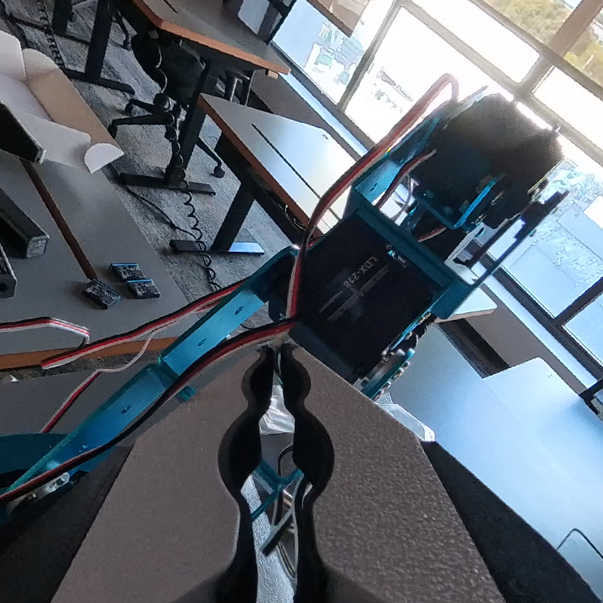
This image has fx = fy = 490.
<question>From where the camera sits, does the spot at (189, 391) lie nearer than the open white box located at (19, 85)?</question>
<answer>Yes.</answer>
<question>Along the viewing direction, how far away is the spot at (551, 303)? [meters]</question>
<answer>3.339 m.</answer>
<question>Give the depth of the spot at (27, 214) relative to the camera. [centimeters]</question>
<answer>93.6 cm.</answer>
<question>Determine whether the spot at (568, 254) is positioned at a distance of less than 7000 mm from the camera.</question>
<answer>Yes.</answer>
